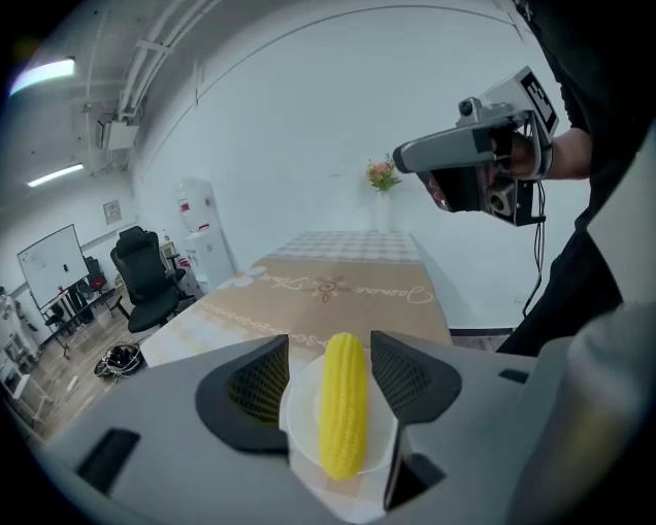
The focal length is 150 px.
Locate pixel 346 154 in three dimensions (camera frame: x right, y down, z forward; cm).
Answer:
(9.2, -54.9, 68.9)

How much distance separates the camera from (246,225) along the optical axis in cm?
112.1

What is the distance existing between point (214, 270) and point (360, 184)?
136.4 cm

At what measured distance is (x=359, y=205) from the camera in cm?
77.3

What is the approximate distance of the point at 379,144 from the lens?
2.031 feet

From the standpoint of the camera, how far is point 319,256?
22.21 inches

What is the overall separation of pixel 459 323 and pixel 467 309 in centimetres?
12.0

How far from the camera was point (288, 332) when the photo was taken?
0.879ft

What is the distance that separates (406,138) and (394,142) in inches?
2.48

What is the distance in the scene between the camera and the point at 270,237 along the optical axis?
3.544 feet

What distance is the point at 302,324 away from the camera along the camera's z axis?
0.284 metres

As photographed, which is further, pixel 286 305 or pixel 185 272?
pixel 185 272

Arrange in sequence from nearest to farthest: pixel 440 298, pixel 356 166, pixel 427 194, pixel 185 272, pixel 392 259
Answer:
pixel 392 259 < pixel 427 194 < pixel 356 166 < pixel 440 298 < pixel 185 272

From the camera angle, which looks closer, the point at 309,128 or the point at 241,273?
the point at 241,273

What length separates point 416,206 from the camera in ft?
2.167

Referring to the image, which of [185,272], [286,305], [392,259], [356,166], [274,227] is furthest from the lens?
[185,272]

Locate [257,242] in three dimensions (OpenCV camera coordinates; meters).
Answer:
(-0.553, -0.153, 1.150)

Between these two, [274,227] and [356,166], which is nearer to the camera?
[356,166]

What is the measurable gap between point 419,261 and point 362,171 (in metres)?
0.529

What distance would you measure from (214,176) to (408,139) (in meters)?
1.424

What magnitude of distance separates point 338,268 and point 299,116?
0.877m

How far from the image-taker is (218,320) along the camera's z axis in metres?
0.308

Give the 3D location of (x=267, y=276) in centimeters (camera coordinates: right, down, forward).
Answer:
(-18.9, 4.6, 47.0)
